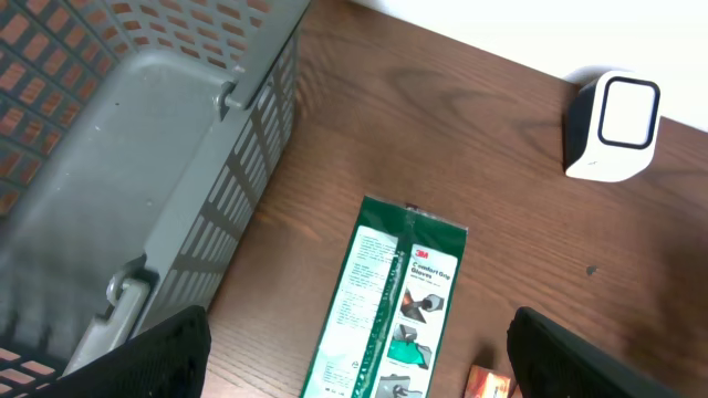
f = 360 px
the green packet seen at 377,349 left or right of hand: Right.
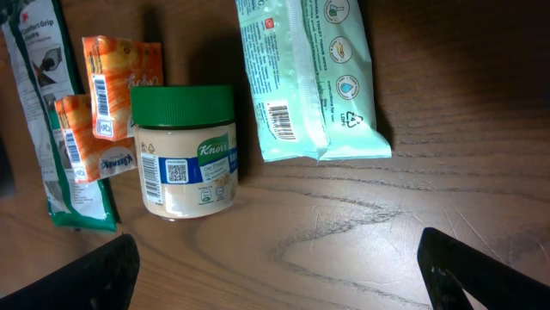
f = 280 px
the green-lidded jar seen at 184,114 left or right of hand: Left.
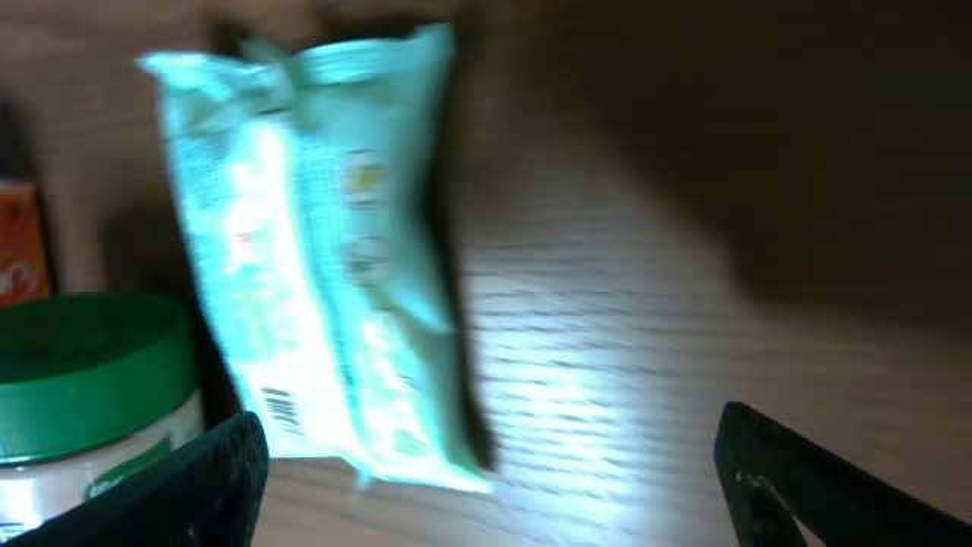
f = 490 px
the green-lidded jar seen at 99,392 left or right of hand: Left.
